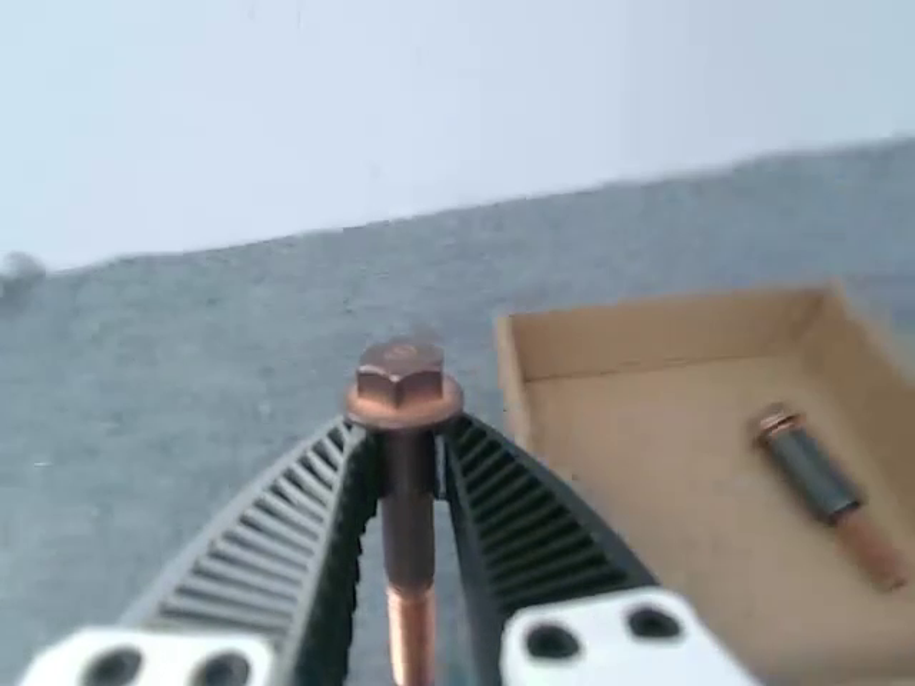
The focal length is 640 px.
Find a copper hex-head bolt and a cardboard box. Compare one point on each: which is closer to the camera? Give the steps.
Copper hex-head bolt: pixel (402, 396), depth: about 11.0 cm
Cardboard box: pixel (634, 396), depth: about 26.7 cm
Comparison: 11.0 < 26.7
Closer to the camera: copper hex-head bolt
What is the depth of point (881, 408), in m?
0.256
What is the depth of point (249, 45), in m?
0.316
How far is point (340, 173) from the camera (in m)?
0.369
